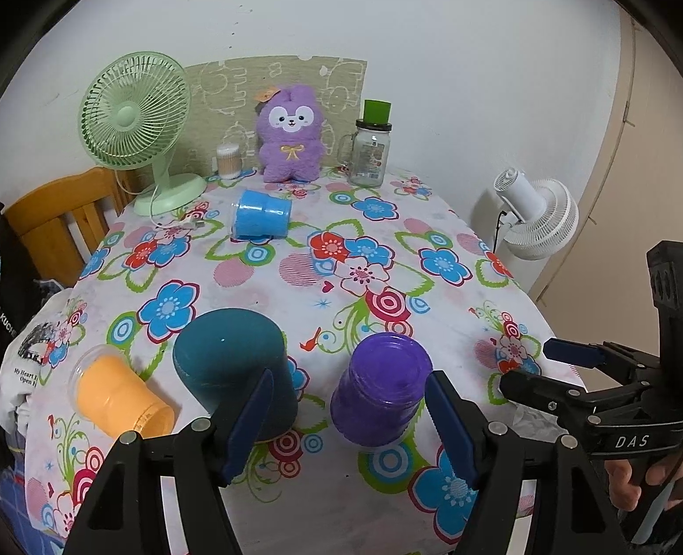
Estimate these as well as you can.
Operator: Tell me how far into the scene the green lid @ column 377, row 112 sits, measured from the camera. Give it in mm. Answer in JSON.
Robot: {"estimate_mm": 449}
Operator: Tell me the distance between the camera and the dark teal cup @ column 232, row 371. Give it in mm. Answer in JSON.
Robot: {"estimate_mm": 115}
Operator: Could you figure out which of the purple cup @ column 382, row 389 and the cotton swab tub @ column 228, row 161 is farther away? Answer in JSON.
Robot: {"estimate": "cotton swab tub"}
Operator: How far into the scene is the purple plush toy @ column 291, row 135, counting from the camera? Give it in mm. Answer in JSON.
Robot: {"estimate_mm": 479}
Operator: Between point column 230, row 239 and point column 350, row 70, what's closest to the camera? Answer in JSON.
Robot: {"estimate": "point column 230, row 239"}
Operator: Say how far point column 514, row 316 is from the green lid @ column 377, row 112. Give it in mm. Answer in JSON.
Robot: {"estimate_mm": 428}
Operator: From the camera's viewpoint, is point column 411, row 494 closer in than point column 514, row 316? Answer in JSON.
Robot: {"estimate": true}
